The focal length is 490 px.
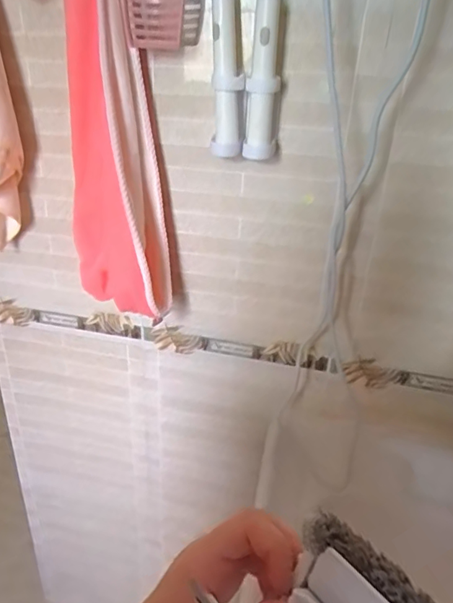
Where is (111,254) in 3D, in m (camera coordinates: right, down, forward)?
(-0.158, -0.065, 0.660)

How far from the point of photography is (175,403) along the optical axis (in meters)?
0.861

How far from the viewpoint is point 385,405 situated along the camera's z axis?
2.578 ft

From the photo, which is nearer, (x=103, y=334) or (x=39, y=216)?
(x=39, y=216)

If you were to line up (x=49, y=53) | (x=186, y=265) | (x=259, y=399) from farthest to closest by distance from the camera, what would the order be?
(x=259, y=399) → (x=186, y=265) → (x=49, y=53)

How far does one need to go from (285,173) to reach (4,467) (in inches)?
59.42

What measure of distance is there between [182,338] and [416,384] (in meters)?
0.357

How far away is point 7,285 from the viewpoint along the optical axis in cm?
81.7

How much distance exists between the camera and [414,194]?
0.610 m

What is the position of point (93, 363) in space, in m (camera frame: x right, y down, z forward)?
(-0.235, 0.107, 0.867)

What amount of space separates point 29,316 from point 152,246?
1.041 ft

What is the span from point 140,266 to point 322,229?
249mm

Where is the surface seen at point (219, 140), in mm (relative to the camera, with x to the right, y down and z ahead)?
(-9, -198, 586)

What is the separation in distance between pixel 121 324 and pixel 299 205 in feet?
1.155

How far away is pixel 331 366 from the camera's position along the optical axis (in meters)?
0.771

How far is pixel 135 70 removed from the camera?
1.861 feet

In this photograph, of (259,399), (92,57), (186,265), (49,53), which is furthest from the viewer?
(259,399)

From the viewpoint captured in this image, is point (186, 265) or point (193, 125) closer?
point (193, 125)

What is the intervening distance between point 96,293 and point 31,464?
502 mm

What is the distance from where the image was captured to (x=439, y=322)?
69.9 centimetres

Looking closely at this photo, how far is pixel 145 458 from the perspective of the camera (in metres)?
0.897

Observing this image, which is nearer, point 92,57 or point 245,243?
point 92,57

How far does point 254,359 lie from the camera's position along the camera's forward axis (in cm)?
79.6
